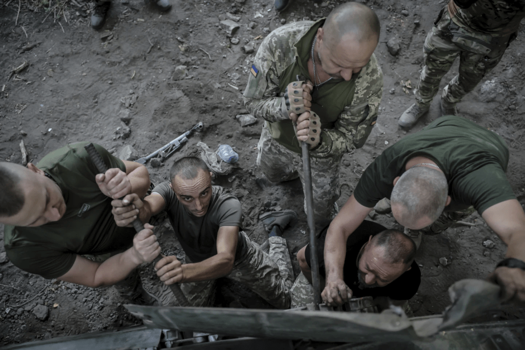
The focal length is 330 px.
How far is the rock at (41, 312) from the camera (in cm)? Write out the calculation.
Endpoints: (40, 304), (40, 320)
True size ≈ 15.7 cm
Apparent size = 320 − 304 = 16 px
Depth = focal length × true size ÷ apparent size = 330 × 15.7 ÷ 16 = 323.8 cm
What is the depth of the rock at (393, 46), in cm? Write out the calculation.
Endpoints: (393, 37), (393, 56)
True size ≈ 25.4 cm
Apparent size = 56 − 37 = 19 px
Depth = focal length × true size ÷ apparent size = 330 × 25.4 ÷ 19 = 441.2 cm
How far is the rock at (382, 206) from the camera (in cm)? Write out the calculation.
Endpoints: (373, 208), (391, 208)
True size ≈ 19.3 cm
Apparent size = 391 − 373 = 18 px
Depth = focal length × true size ÷ apparent size = 330 × 19.3 ÷ 18 = 353.8 cm
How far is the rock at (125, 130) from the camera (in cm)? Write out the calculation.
Endpoints: (123, 122), (123, 139)
True size ≈ 21.1 cm
Apparent size = 139 − 122 = 17 px
Depth = focal length × true size ÷ apparent size = 330 × 21.1 ÷ 17 = 409.6 cm
